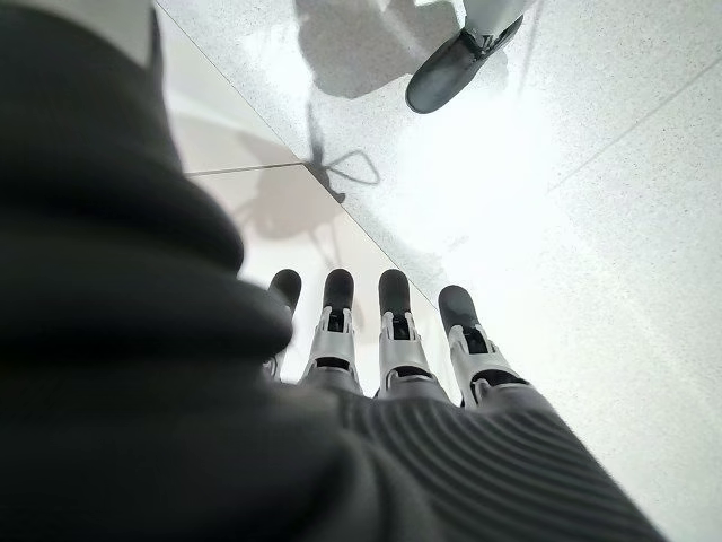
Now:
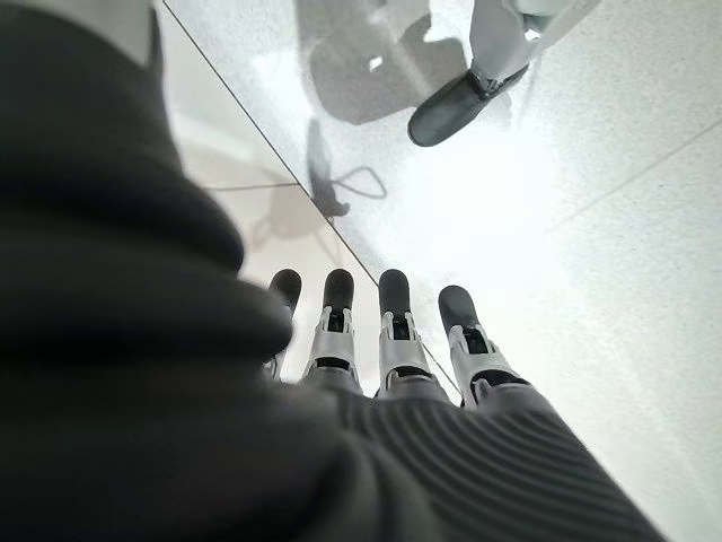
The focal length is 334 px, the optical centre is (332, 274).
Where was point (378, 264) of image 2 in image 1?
[385, 237]
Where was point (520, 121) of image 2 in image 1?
[518, 77]
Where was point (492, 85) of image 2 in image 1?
[488, 41]
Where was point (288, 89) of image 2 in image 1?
[281, 69]
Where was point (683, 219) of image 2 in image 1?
[688, 161]
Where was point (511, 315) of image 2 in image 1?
[522, 274]
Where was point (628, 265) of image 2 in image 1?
[636, 213]
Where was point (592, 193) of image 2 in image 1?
[596, 144]
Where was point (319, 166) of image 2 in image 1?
[320, 144]
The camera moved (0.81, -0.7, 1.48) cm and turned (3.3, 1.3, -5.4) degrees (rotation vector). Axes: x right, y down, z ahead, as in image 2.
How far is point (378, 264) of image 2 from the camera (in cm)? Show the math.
In image 1: (385, 237)
Lens distortion: small
Corrected for the turn = (385, 237) rotated by (-3.3, -1.3, 5.4) degrees = (379, 261)
Disparity in y = 261 - 264 = -3 px, too small to triangulate
Depth by eye: about 61.8 cm
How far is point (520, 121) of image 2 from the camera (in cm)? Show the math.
In image 1: (518, 77)
Lens distortion: small
Corrected for the turn = (518, 77) rotated by (-3.3, -1.3, 5.4) degrees = (519, 121)
Disparity in x = 519 - 520 = -1 px, too small to triangulate
Depth by eye: about 50.7 cm
